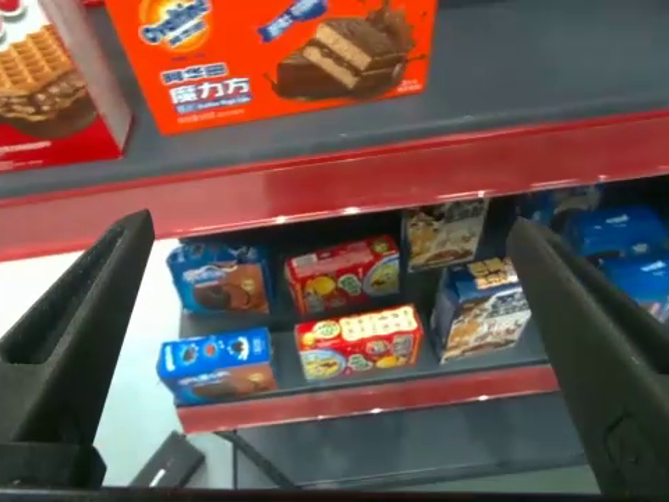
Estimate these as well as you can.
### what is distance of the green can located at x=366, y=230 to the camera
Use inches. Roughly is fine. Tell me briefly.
This photo doesn't show any green can.

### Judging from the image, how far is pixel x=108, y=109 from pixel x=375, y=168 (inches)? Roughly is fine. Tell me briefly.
A straight line from pixel x=108, y=109 to pixel x=375, y=168 would be 5 inches long.

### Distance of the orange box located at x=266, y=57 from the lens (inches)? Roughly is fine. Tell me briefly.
The orange box located at x=266, y=57 has a depth from the camera of 8 inches.

